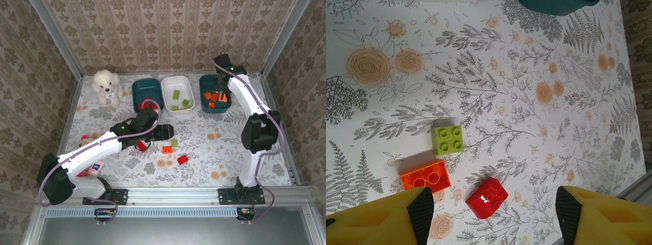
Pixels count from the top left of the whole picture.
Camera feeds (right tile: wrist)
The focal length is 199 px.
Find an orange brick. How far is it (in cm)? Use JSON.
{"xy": [425, 176], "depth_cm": 21.2}
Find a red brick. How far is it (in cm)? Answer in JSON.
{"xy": [487, 197], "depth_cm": 25.1}
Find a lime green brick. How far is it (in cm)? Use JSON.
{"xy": [447, 139], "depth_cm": 23.0}
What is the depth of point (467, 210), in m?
0.258
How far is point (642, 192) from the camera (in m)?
0.515
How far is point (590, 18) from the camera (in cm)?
43.9
